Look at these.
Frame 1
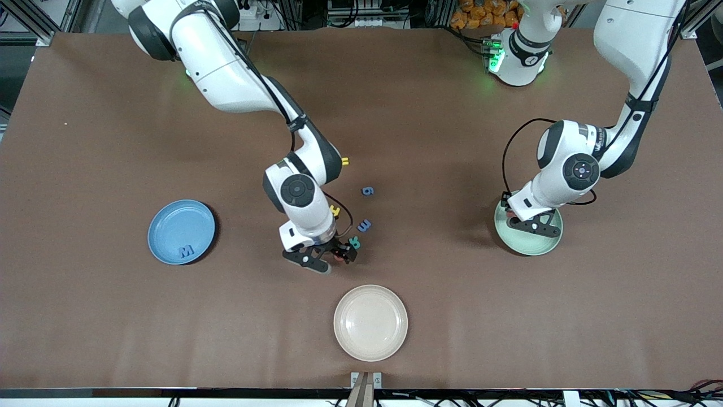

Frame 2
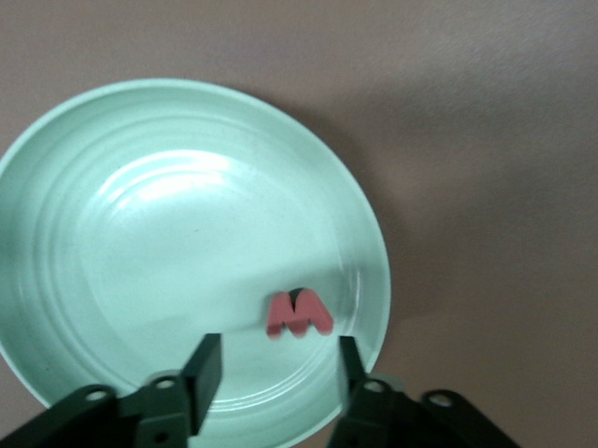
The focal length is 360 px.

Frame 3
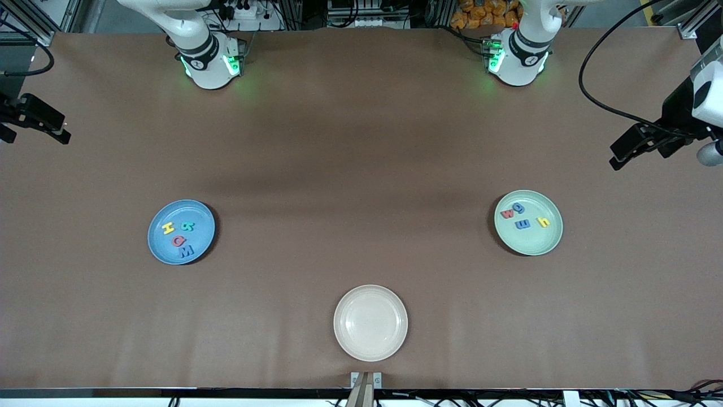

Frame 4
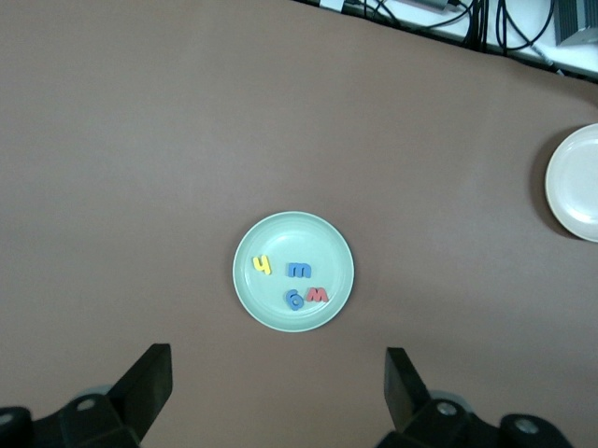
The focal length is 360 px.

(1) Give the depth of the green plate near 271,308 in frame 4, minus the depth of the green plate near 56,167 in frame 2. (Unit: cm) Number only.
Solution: 44.5
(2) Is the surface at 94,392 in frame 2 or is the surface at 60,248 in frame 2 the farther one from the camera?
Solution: surface at 60,248 in frame 2
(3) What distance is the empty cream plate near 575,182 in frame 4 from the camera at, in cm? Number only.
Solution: 61.4
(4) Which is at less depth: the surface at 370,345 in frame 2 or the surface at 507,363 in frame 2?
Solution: surface at 370,345 in frame 2
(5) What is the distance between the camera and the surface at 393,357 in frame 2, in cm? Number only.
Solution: 21.1
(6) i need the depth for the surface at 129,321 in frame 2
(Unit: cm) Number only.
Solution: 20.2
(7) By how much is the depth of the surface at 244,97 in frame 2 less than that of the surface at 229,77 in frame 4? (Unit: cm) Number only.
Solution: 47.1
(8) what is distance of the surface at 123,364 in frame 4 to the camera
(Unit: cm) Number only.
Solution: 62.4
